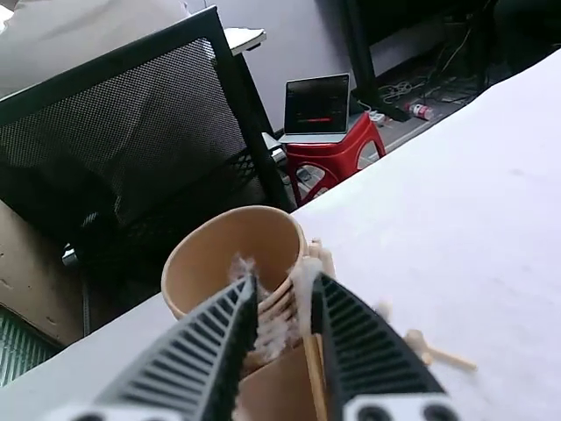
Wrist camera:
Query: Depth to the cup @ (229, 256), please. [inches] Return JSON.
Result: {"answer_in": 9.1}
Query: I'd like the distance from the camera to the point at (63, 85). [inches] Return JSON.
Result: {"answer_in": 23.8}
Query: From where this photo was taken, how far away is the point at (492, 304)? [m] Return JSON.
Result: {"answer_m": 0.304}
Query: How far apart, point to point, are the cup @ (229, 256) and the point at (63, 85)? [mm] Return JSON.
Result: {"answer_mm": 519}
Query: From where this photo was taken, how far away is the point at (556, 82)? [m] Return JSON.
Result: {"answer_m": 0.468}
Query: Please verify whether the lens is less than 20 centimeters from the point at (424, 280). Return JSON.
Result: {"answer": false}
